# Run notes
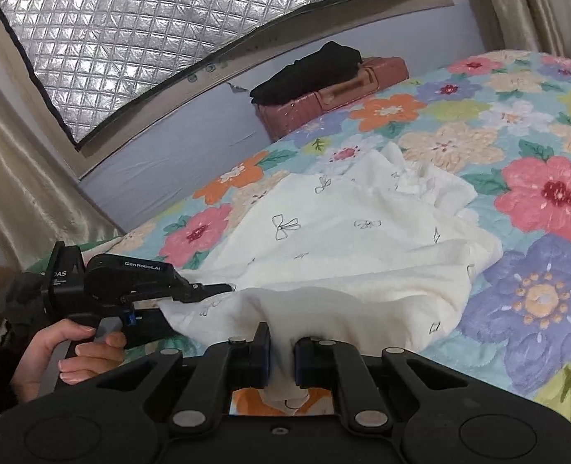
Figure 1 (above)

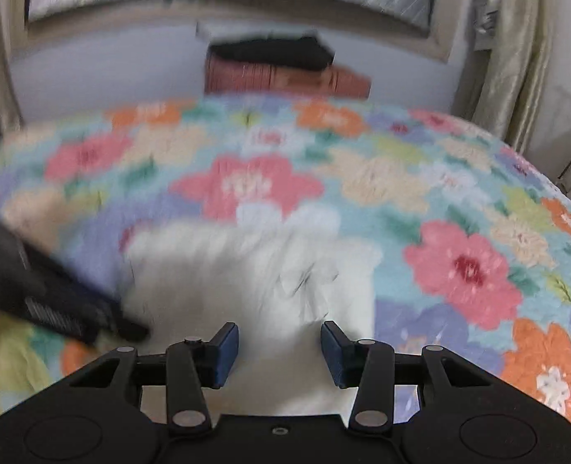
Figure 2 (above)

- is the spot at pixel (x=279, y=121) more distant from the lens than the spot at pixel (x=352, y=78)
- Nope.
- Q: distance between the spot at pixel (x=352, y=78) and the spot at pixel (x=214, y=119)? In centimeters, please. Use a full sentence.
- A string stretched from the spot at pixel (x=352, y=78) to the spot at pixel (x=214, y=119) would measure 44.1 cm.
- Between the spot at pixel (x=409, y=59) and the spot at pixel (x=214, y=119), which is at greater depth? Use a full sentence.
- Between the spot at pixel (x=409, y=59) and the spot at pixel (x=214, y=119), the greater distance from the camera belongs to the spot at pixel (x=409, y=59).
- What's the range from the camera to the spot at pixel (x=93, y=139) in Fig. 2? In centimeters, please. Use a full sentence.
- The spot at pixel (x=93, y=139) in Fig. 2 sits 46.2 cm from the camera.
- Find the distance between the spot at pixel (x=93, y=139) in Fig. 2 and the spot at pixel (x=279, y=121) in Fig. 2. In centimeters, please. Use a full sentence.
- The spot at pixel (x=279, y=121) in Fig. 2 lies at a distance from the spot at pixel (x=93, y=139) in Fig. 2 of about 34.4 cm.
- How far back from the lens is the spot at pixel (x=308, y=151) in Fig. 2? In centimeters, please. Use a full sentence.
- From where the picture was taken, the spot at pixel (x=308, y=151) in Fig. 2 is about 46.1 cm away.
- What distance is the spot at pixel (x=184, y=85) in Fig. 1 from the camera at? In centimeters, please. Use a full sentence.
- Along the camera's viewing axis, the spot at pixel (x=184, y=85) in Fig. 1 is 90.9 cm out.
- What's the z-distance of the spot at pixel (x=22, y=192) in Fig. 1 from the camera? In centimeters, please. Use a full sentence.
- The spot at pixel (x=22, y=192) in Fig. 1 sits 72.2 cm from the camera.
